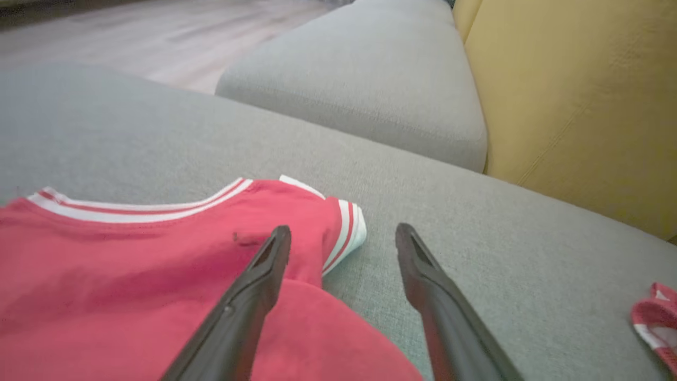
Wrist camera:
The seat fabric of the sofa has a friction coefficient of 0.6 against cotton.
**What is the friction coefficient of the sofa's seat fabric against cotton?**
The friction coefficient is 0.6.

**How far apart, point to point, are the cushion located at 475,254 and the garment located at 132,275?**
23.5 cm.

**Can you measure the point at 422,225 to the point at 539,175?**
31.7 cm.

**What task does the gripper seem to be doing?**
Picking up or folding clothes

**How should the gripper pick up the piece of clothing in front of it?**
Pinch a raised fold of the fabric gently and lift slowly so it doesn't snag or stretch.

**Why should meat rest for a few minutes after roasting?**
Resting helps the meat keep its juices, so less liquid runs out when it is carved.

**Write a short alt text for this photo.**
A gripper reaches toward a red garment with white striped trim lying on a grey sofa with a yellow back.

